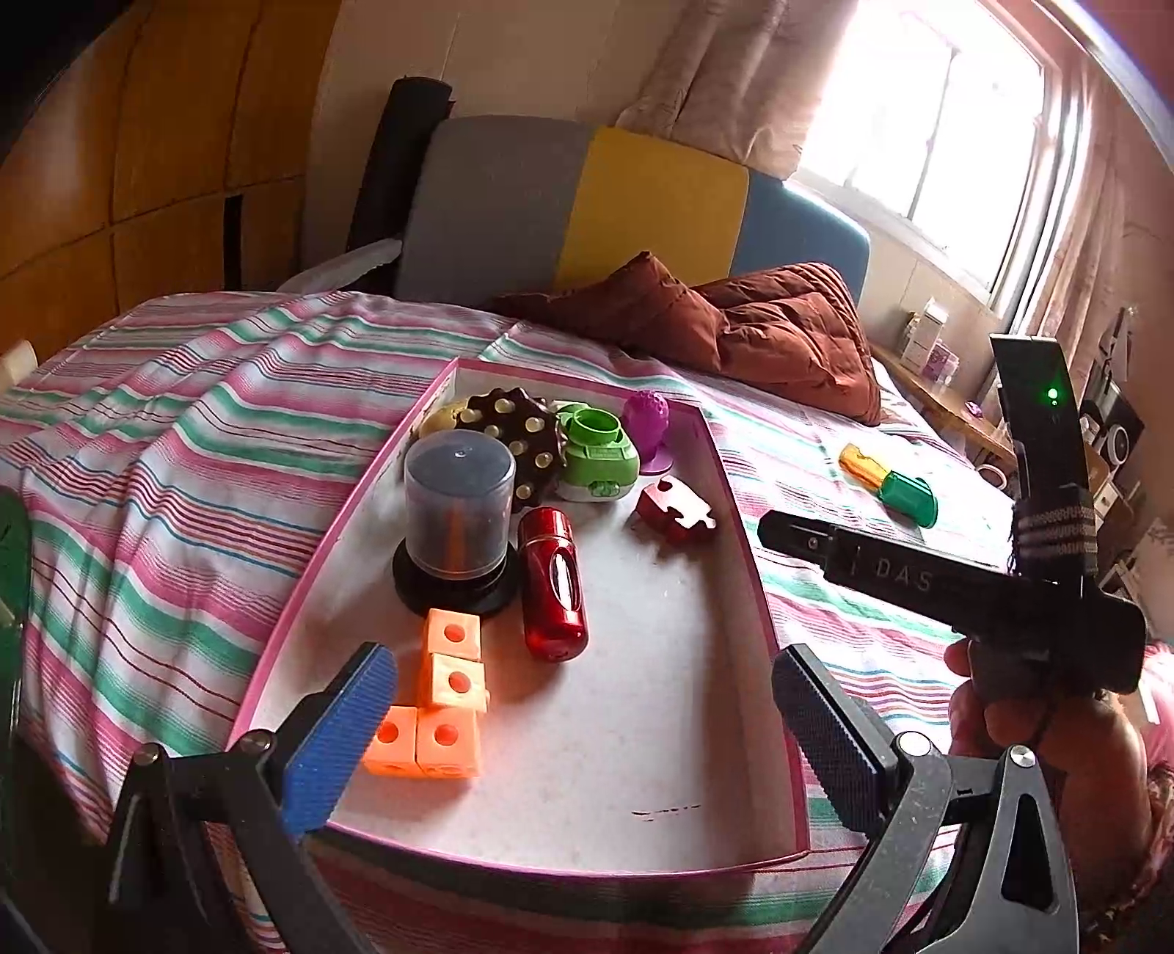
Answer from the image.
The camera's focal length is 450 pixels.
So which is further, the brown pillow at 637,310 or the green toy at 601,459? the brown pillow
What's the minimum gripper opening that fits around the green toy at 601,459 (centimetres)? roughly 4.2cm
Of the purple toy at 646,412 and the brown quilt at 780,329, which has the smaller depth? the purple toy
